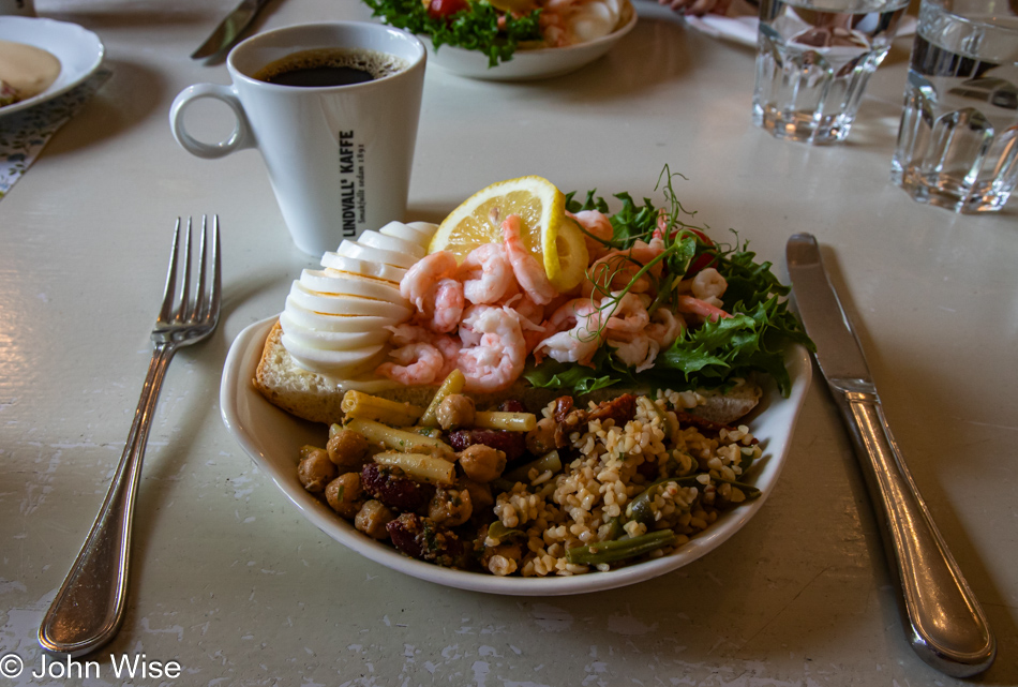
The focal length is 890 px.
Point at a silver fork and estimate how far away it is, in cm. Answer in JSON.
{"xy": [109, 531], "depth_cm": 31.2}
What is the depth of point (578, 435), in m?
0.322
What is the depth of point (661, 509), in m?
0.294
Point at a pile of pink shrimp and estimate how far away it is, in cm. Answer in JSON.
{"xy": [537, 313], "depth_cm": 36.6}
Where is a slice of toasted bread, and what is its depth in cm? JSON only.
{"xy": [330, 390], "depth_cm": 35.0}
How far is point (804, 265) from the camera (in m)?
0.445
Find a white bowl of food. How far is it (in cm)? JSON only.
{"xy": [498, 387], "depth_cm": 35.0}
